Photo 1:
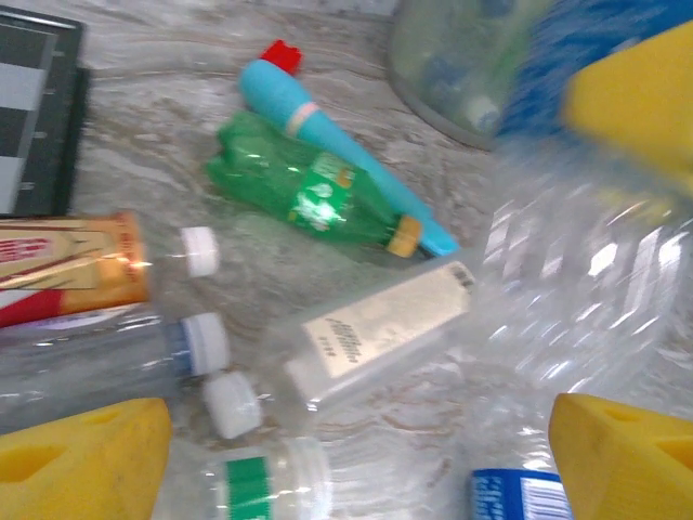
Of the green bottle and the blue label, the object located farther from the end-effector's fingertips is the green bottle.
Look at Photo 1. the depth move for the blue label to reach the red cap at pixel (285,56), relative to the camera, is farther
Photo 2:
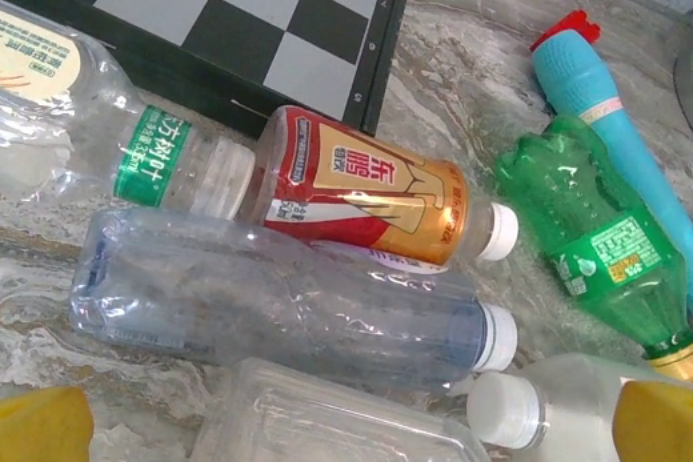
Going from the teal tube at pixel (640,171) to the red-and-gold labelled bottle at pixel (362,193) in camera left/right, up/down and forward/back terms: 19 centimeters to the left, 2 centimeters down and 13 centimeters back.
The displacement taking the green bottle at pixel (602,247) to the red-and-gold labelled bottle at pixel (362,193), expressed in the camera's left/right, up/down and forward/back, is 13 centimeters to the left, 3 centimeters up and 6 centimeters back.
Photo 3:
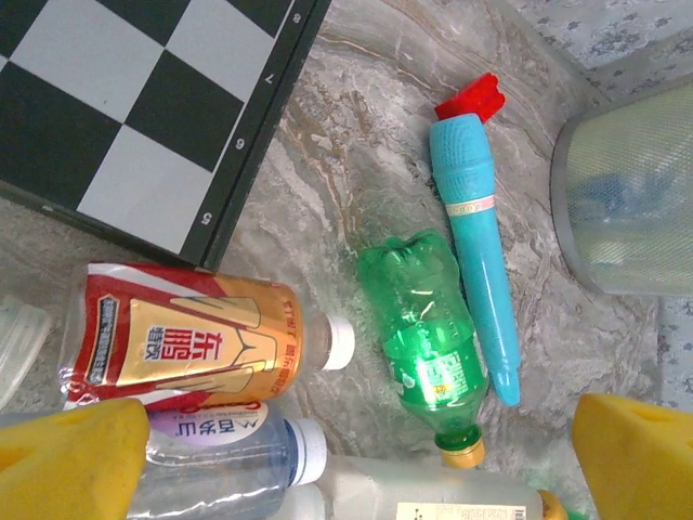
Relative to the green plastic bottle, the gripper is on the left.
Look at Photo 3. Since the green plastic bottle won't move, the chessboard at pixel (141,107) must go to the right in the image to meet it.
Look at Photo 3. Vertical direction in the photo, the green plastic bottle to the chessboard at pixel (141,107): up.
